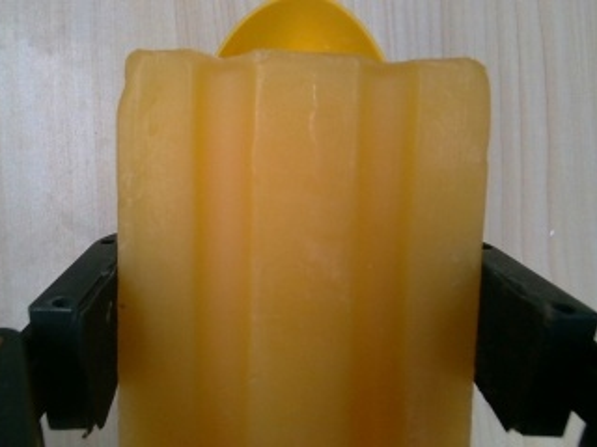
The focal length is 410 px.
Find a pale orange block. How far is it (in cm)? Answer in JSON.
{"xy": [299, 252], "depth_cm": 7.1}
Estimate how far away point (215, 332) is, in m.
0.074
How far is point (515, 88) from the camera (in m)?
0.200
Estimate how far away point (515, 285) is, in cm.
7.0
